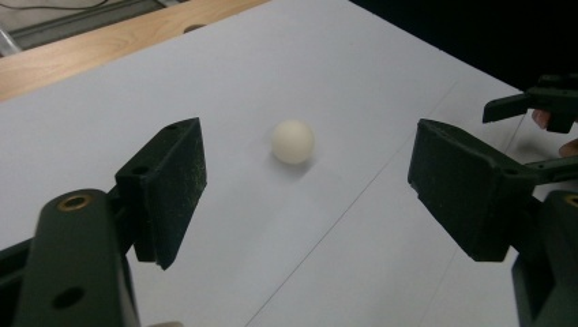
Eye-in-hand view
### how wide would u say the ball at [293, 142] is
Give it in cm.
3.9 cm.

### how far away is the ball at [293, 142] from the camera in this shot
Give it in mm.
256 mm.

